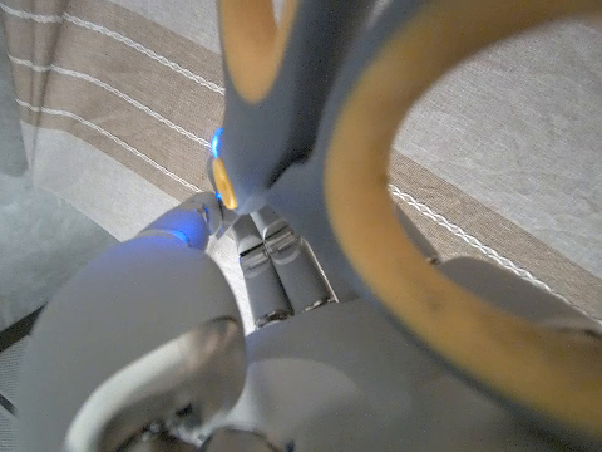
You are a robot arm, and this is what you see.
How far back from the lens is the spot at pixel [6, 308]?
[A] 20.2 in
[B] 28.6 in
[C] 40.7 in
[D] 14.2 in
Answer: [C] 40.7 in
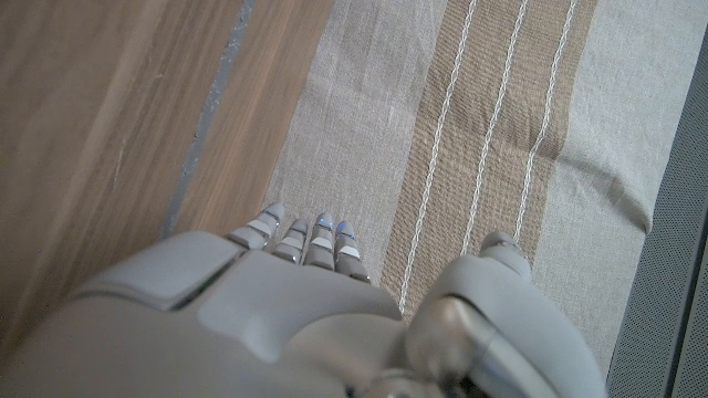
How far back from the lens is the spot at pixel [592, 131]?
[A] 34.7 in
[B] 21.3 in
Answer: [B] 21.3 in
